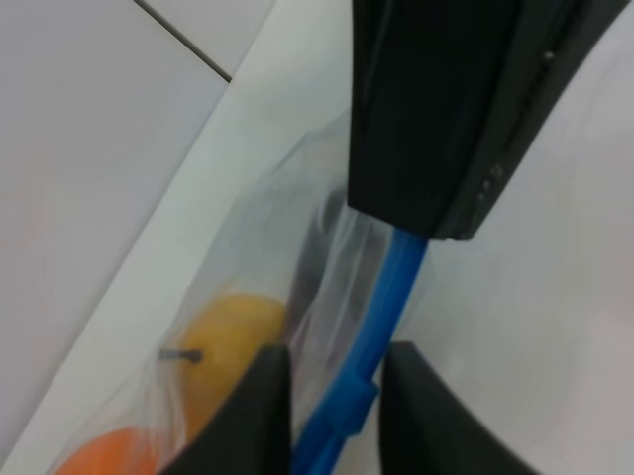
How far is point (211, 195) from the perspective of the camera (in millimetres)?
411

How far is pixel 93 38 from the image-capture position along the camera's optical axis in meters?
0.38

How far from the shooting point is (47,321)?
1.335ft

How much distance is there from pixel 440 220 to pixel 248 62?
386 millimetres

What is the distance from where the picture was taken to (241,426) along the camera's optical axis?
0.293 ft

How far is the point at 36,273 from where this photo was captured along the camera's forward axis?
392 mm

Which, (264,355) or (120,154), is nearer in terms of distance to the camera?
(264,355)

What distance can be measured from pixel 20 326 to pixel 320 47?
0.879ft

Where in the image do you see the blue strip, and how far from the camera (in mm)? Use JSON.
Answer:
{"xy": [382, 297], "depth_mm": 110}

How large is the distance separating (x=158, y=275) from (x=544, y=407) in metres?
0.27

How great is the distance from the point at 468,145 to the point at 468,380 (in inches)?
6.98

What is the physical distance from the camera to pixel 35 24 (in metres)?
0.35

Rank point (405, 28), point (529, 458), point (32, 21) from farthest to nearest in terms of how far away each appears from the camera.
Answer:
point (32, 21) → point (529, 458) → point (405, 28)

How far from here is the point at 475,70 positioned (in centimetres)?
8.2

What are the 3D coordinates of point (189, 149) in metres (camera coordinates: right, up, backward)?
(-0.097, 0.067, -0.441)

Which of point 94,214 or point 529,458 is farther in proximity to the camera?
point 94,214

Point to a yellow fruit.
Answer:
(233,342)

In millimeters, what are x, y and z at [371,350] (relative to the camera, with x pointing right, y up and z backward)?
(9, -21, -114)

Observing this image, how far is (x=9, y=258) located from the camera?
379 mm
